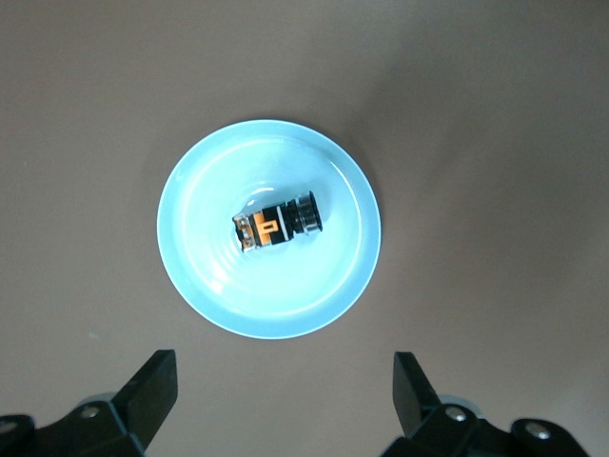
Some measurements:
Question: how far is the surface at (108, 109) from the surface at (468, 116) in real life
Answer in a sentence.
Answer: The segment joining the surface at (468, 116) and the surface at (108, 109) has a length of 29.6 cm.

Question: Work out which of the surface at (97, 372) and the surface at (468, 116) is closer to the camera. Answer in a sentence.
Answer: Of the surface at (97, 372) and the surface at (468, 116), nearest the camera position is the surface at (468, 116).

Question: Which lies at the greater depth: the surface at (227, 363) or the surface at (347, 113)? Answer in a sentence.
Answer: Of the pair the surface at (227, 363) and the surface at (347, 113), the one farther out is the surface at (227, 363).

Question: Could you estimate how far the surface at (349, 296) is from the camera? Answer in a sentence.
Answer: The depth of the surface at (349, 296) is 31.9 cm.

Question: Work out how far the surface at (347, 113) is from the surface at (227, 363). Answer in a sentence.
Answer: Taking depth into account, the surface at (347, 113) and the surface at (227, 363) are 25.3 cm apart.

